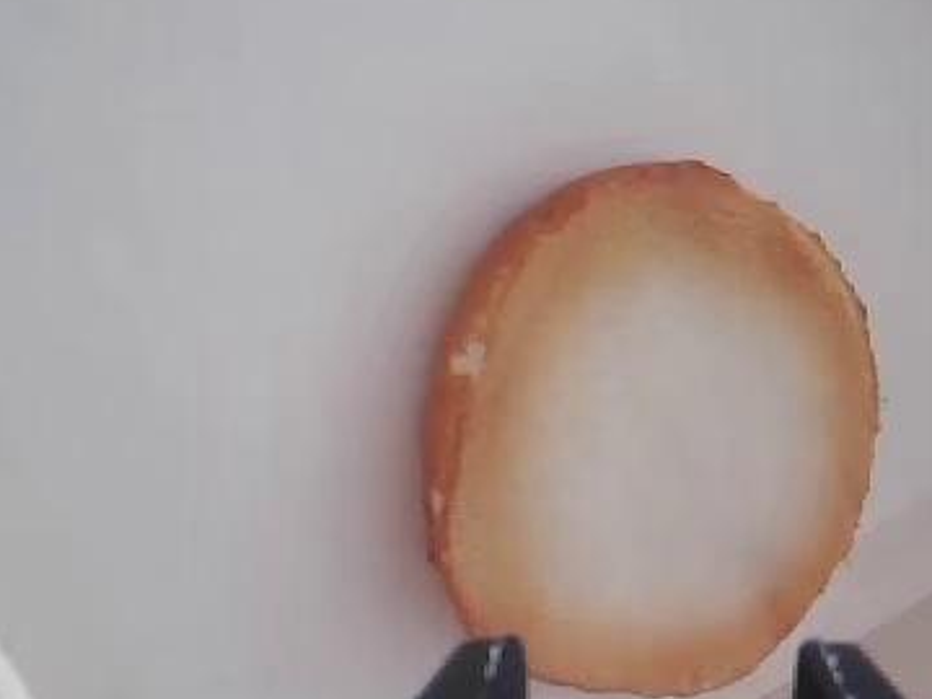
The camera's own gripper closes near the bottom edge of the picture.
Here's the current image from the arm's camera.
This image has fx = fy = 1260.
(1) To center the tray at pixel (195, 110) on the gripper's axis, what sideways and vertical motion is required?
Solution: Move 7 cm left and 4 cm up.
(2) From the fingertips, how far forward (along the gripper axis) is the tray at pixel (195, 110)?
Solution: About 9 cm along the axis.
